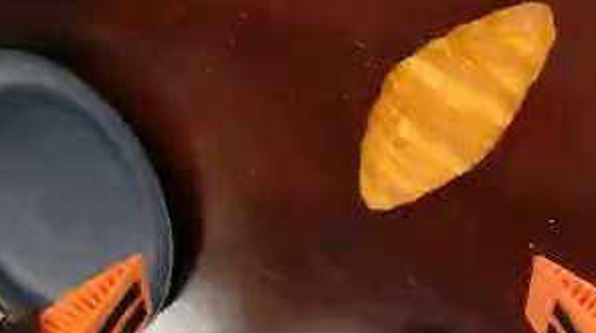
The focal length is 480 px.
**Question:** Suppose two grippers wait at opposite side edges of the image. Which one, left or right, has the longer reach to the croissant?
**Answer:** Left

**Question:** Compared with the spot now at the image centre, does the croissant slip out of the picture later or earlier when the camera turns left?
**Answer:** Earlier

